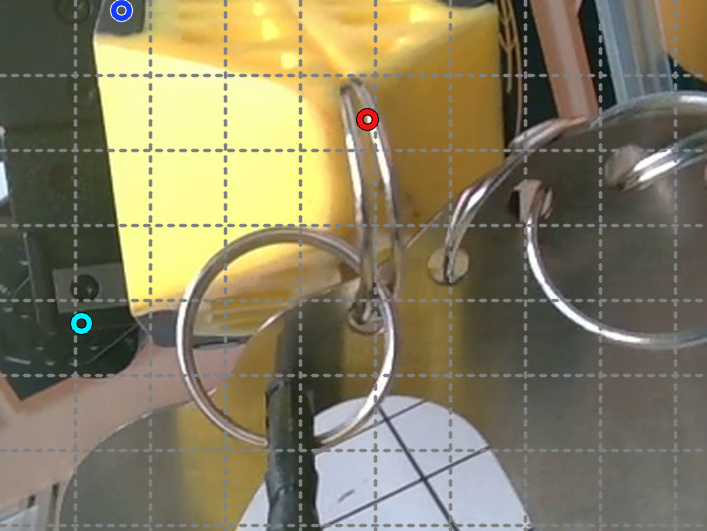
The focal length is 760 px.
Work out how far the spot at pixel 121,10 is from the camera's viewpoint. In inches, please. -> 4.0
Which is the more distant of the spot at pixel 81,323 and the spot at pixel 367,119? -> spot at pixel 81,323
